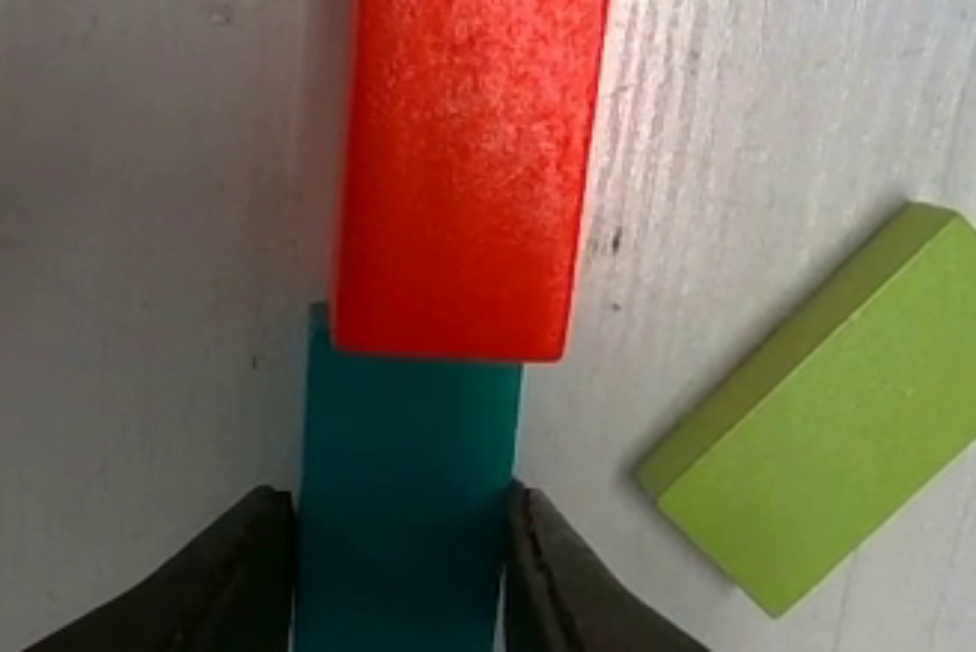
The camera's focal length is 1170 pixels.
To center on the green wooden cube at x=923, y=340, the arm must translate right.
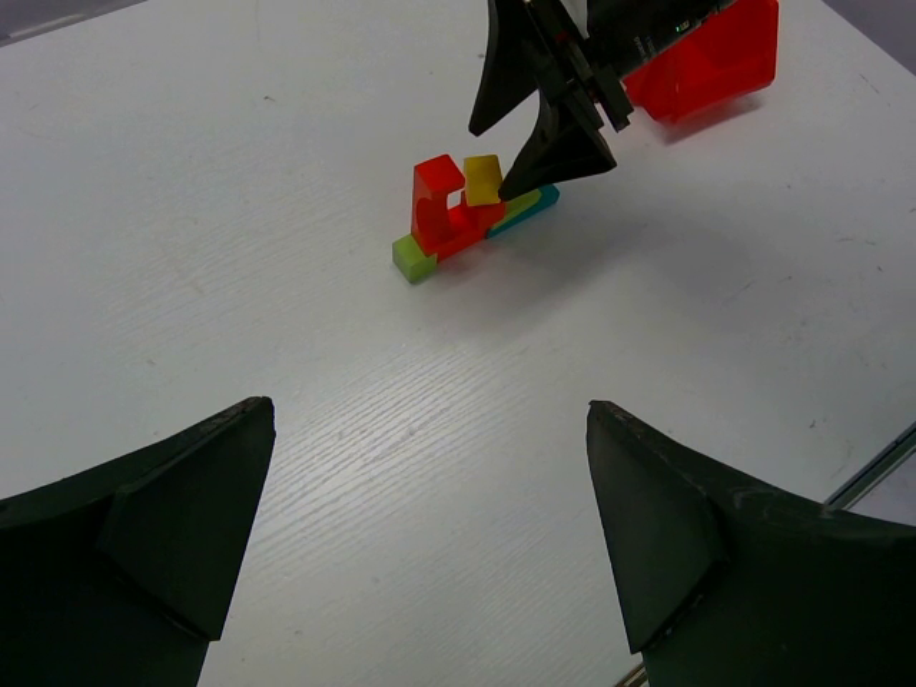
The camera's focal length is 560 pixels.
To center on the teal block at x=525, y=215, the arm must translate right.
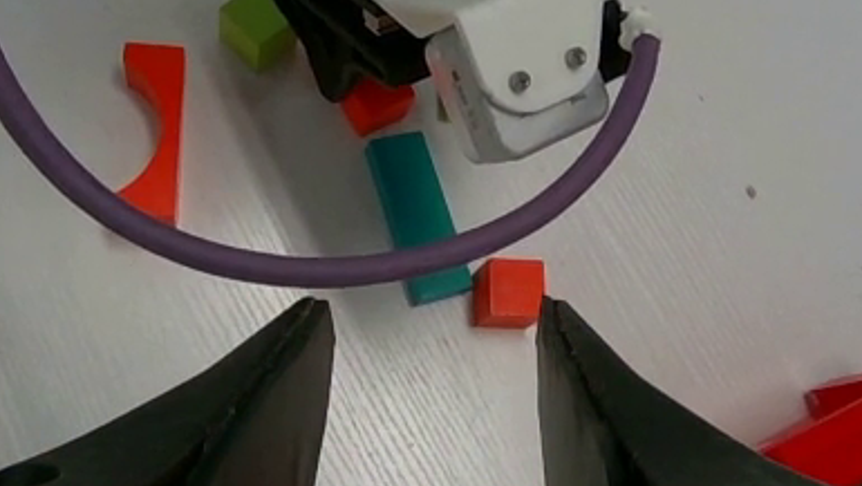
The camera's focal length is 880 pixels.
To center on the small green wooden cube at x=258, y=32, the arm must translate left.
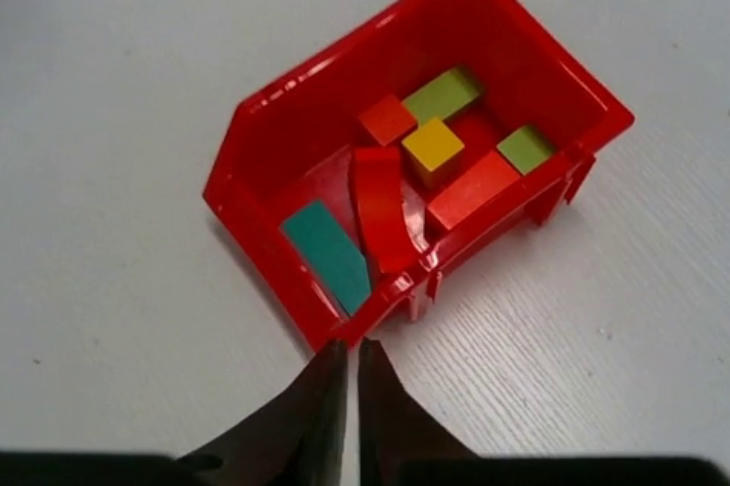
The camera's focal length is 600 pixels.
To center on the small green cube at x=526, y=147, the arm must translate right.
